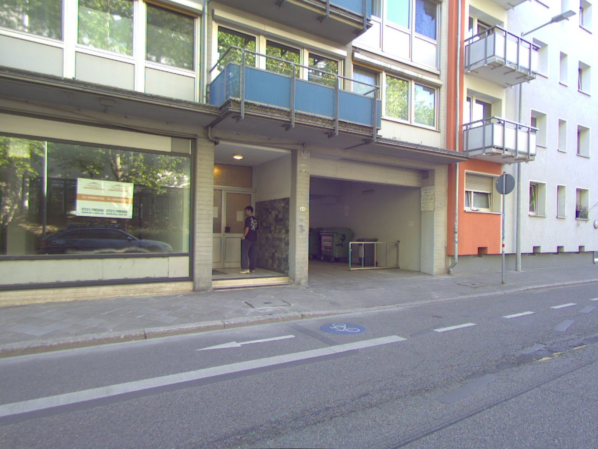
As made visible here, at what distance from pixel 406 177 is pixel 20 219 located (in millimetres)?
11950

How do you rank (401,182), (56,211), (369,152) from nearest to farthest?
(369,152)
(401,182)
(56,211)

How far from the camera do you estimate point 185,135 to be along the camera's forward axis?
8.04 m

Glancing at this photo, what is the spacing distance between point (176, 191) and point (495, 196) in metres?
11.4

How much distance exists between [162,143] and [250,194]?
13.0 ft

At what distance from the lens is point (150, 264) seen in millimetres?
7757

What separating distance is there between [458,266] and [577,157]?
30.3 ft

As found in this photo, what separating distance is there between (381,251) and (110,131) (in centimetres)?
1030

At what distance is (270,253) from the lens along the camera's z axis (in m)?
10.4

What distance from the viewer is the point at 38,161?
38.4 feet

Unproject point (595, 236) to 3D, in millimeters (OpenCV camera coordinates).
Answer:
(15089, 587, 18920)

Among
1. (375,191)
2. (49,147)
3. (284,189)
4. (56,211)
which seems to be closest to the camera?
(49,147)

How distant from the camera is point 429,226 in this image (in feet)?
40.1

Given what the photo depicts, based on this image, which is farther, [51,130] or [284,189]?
[284,189]

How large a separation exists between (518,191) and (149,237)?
14.0 metres

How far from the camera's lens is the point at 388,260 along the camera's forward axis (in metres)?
14.0

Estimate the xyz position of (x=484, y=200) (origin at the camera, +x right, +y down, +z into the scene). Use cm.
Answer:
(709, -89, 1414)

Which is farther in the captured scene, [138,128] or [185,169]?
[185,169]

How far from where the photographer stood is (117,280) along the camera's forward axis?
740 centimetres

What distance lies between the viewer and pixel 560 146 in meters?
16.2

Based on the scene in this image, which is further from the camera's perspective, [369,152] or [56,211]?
[56,211]

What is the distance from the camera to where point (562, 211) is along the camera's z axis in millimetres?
16250

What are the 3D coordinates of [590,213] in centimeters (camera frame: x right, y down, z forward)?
(1380, -51, 1761)
